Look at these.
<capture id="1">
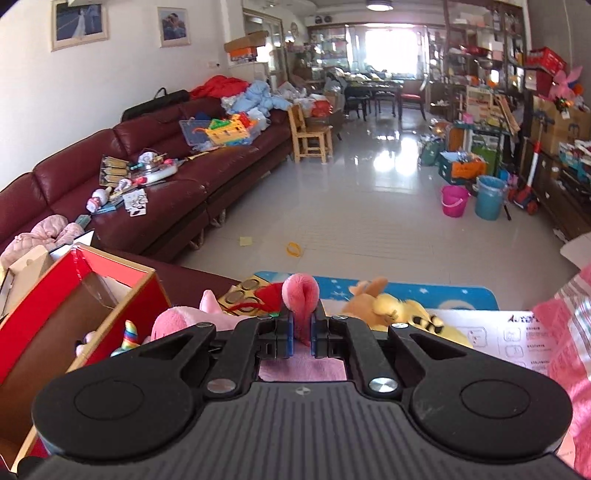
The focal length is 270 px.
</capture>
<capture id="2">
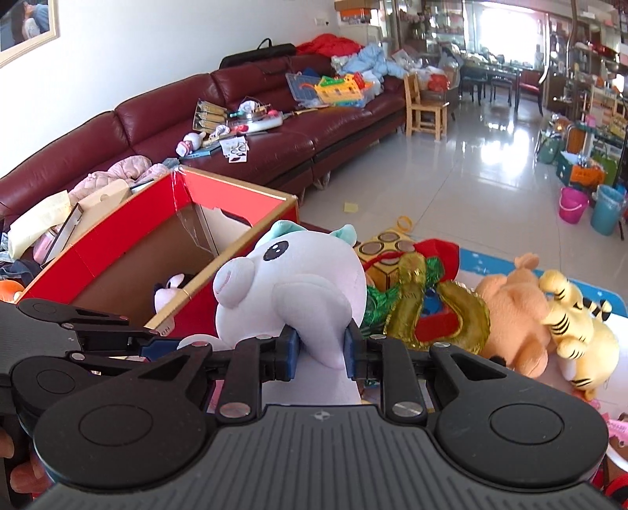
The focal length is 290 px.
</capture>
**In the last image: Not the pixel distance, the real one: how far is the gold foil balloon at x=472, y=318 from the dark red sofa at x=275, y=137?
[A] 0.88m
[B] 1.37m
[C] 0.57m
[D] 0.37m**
[B]

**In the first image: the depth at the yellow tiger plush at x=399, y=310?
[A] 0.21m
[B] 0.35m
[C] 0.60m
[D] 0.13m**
[B]

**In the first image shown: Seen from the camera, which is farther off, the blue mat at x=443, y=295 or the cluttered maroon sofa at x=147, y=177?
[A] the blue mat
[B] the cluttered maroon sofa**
[B]

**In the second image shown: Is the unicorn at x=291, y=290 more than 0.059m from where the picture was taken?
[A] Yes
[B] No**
[A]

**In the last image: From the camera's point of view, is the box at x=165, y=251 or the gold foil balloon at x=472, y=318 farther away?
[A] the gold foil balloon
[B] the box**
[B]

